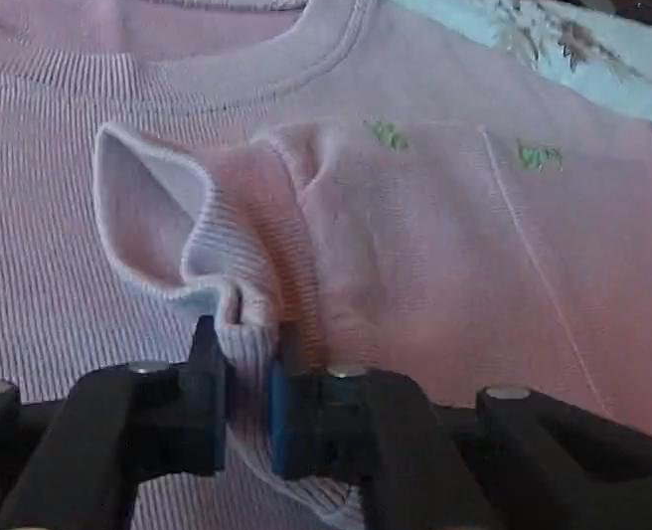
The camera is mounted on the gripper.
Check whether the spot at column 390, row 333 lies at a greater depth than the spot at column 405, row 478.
Yes.

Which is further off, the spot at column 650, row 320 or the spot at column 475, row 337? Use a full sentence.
From the camera's viewpoint, the farther of the spot at column 650, row 320 and the spot at column 475, row 337 is the spot at column 650, row 320.

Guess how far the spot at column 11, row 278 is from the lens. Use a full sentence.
Looking through the camera, the spot at column 11, row 278 is about 143 millimeters away.

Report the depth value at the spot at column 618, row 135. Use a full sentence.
From where the picture was taken, the spot at column 618, row 135 is about 309 millimeters away.

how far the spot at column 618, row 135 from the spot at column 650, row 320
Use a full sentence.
The distance separating the spot at column 618, row 135 and the spot at column 650, row 320 is roughly 128 millimeters.

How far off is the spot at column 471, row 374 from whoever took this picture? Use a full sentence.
The camera is separated from the spot at column 471, row 374 by 167 millimeters.

